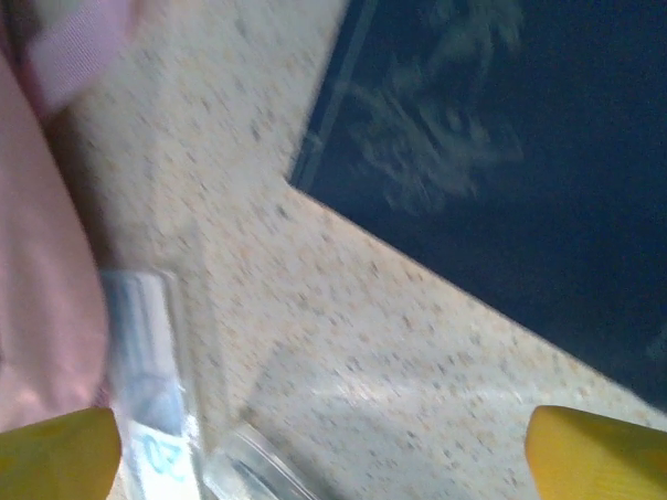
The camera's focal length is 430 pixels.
Relative to my fingers, the bag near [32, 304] is on my left.
Along the gripper's pointing direction, the bag lies ahead of the fingertips by 3.7 in.
